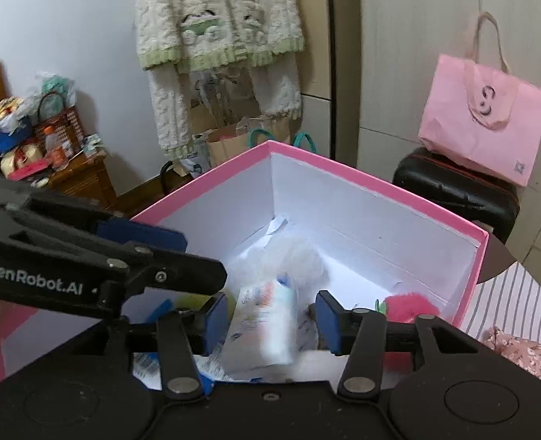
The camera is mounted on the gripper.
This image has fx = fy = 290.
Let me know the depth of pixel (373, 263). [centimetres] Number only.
25.6

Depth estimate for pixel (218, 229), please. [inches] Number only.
10.5

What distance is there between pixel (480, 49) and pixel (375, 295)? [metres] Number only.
0.737

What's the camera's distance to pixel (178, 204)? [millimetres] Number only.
221

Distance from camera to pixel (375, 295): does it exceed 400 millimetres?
no

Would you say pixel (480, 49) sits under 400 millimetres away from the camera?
no

